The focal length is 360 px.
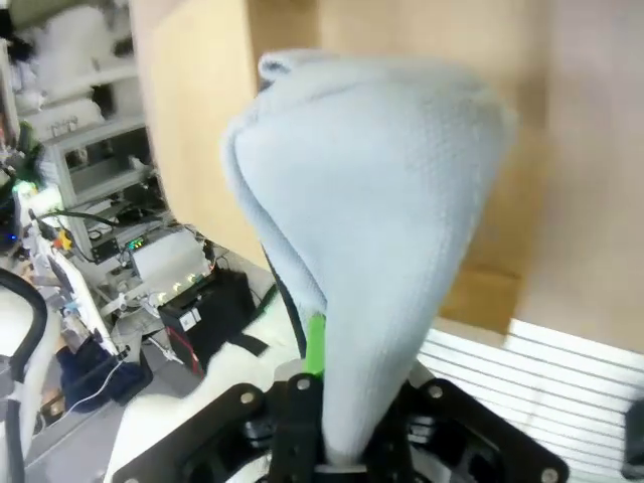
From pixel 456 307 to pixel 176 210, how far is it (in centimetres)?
33.4

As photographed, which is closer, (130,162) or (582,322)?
(582,322)

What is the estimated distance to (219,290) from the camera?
6.520ft

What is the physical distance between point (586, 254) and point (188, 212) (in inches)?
15.30

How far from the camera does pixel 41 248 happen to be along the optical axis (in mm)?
2102

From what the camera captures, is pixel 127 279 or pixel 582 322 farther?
pixel 127 279

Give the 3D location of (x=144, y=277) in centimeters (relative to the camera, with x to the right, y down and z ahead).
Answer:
(-108.2, 17.7, 202.2)

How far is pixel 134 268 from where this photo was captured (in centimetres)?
201.6

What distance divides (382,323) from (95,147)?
2761mm

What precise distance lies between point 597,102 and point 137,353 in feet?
8.231

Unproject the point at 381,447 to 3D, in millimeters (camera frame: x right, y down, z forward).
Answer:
(15, 52, 84)

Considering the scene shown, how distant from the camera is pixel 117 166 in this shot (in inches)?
83.05

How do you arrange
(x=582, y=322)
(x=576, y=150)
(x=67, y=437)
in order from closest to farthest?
1. (x=576, y=150)
2. (x=582, y=322)
3. (x=67, y=437)

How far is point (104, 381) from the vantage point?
6.726 feet

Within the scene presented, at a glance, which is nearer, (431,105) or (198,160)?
(431,105)

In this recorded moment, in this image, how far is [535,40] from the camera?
0.596 feet

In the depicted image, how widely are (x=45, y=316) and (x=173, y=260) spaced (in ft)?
6.179

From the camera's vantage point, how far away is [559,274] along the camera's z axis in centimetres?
24.2

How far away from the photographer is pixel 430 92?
7.0 cm

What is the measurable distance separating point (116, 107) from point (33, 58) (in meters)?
2.079

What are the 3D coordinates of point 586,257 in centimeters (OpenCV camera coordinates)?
(20.0, 0.7, 22.4)

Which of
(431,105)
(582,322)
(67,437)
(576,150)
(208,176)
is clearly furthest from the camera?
(67,437)

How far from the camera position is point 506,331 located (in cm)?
20.5
